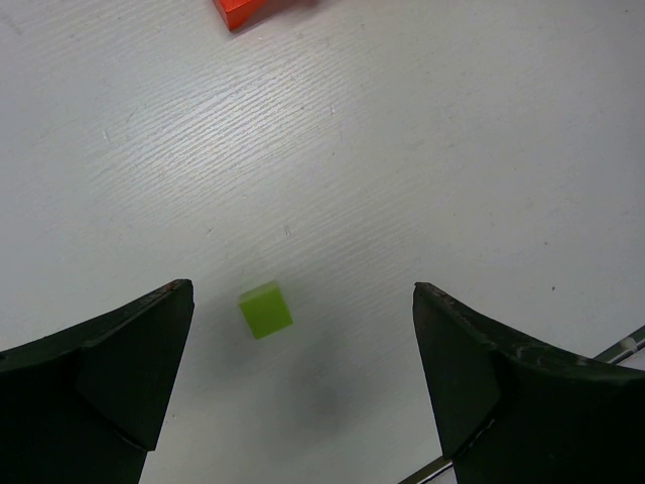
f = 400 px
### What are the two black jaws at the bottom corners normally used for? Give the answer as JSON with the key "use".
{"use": "gripping and picking up objects"}

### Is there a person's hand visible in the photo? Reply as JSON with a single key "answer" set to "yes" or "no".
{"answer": "no"}

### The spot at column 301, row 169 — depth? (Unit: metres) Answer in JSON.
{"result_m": 0.254}

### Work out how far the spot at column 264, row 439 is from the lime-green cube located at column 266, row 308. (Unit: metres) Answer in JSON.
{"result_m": 0.096}

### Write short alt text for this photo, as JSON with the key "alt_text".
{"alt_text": "A small green block on a pale surface between two black gripper jaws, with part of a red object at the top edge."}

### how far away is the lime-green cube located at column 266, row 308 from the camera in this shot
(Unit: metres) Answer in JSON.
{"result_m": 0.246}

